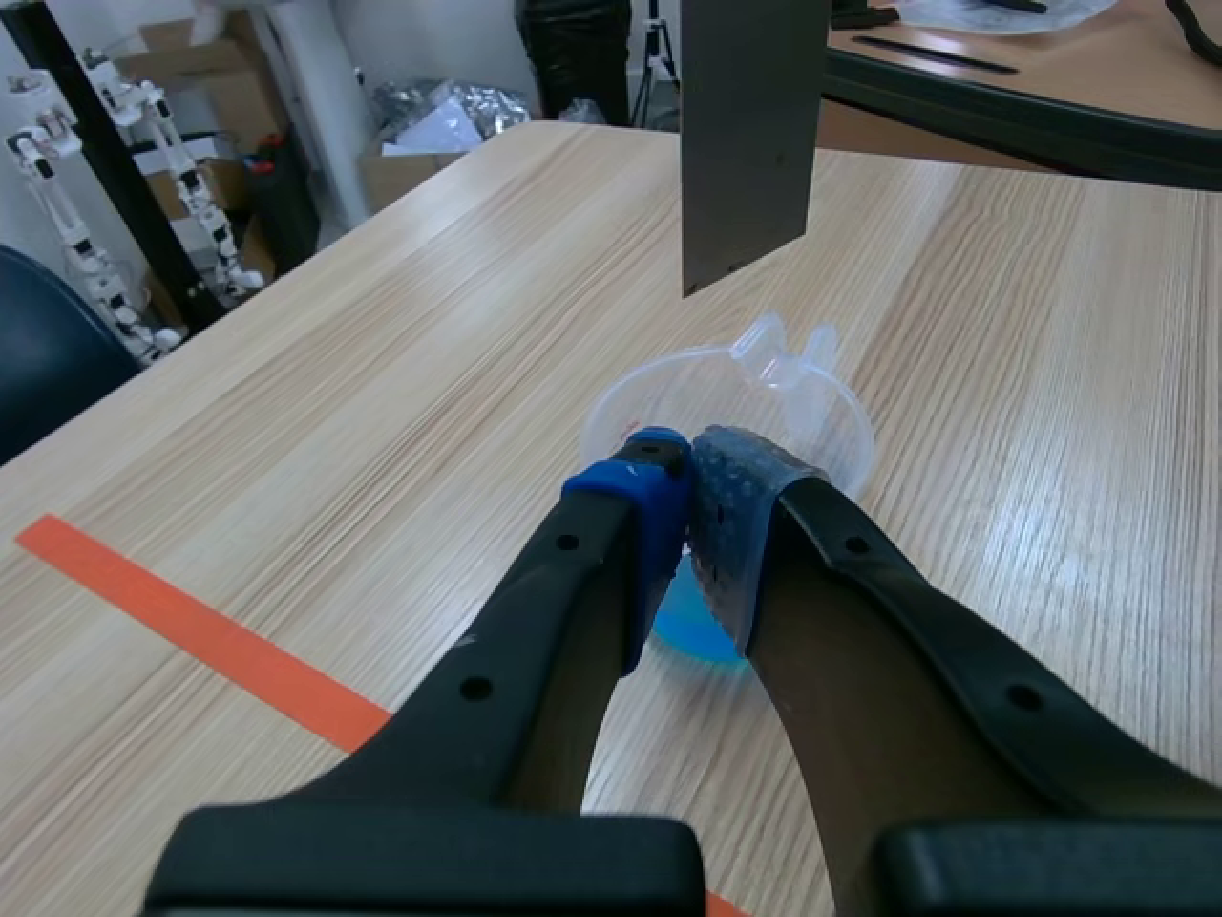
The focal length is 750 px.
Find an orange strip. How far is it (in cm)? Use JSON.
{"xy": [287, 682], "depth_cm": 29.3}
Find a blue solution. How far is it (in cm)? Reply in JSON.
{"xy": [690, 631], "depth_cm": 26.3}
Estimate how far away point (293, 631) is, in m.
0.312
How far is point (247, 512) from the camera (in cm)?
36.6
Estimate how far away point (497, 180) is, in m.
0.622
